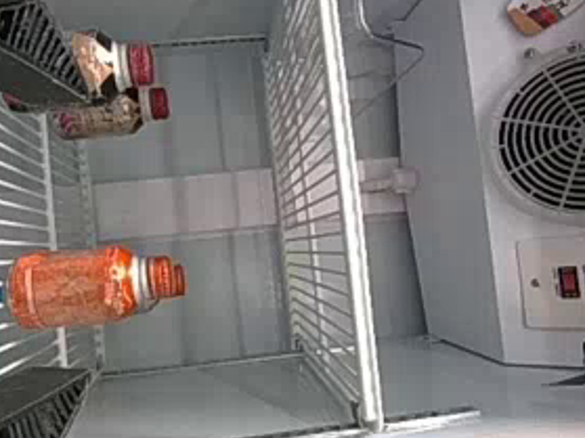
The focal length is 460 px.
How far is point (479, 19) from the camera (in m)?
0.502
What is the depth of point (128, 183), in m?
0.660
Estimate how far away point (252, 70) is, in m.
0.699
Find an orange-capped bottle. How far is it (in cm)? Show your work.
Pixel: (82, 288)
Opposite edges: (7, 293), (184, 278)
Span in the image = √((184 − 7)² + (293 − 278)²) = 178 px
True span ≈ 14.4 cm
Depth = focal length × true span / span in the image = 460 × 14.4 / 178 = 37.2 cm
